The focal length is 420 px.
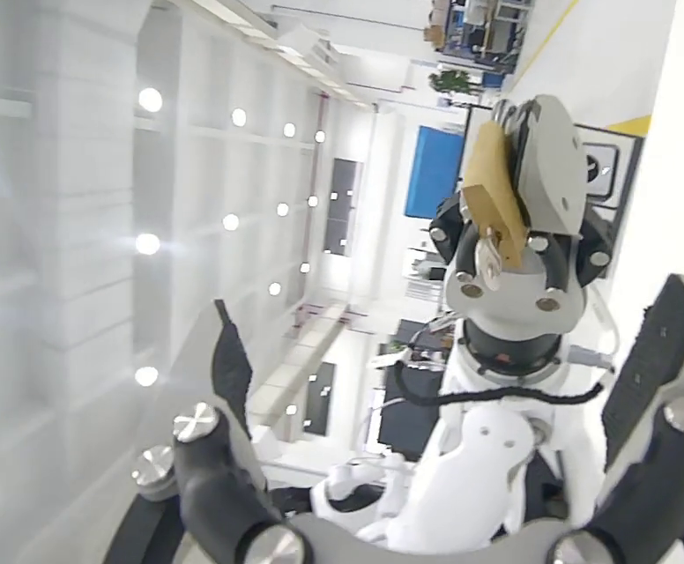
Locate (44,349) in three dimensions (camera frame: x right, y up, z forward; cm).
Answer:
(-238.9, -54.3, 374.8)

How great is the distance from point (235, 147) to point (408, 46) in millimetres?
2485

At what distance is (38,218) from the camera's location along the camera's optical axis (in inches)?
140.11

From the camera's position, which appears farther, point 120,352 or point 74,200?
point 120,352

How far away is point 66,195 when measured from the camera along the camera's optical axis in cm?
366.5

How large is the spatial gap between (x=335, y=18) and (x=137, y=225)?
135.86 inches

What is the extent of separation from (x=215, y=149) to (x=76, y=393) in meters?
2.805

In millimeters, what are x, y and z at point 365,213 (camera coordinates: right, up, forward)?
(424, 1069, 6565)

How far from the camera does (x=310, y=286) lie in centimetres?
692.8

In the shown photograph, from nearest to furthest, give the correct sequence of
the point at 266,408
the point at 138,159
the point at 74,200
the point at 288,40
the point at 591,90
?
1. the point at 591,90
2. the point at 74,200
3. the point at 138,159
4. the point at 288,40
5. the point at 266,408

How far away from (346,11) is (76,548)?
6453 millimetres

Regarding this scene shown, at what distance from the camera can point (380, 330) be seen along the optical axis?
6650 mm

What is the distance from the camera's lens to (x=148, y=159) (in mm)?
4295

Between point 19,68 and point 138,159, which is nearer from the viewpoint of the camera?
point 19,68

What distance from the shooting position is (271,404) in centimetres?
591.6

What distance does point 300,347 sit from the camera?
654.3 cm

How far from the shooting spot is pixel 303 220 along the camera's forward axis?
6673mm
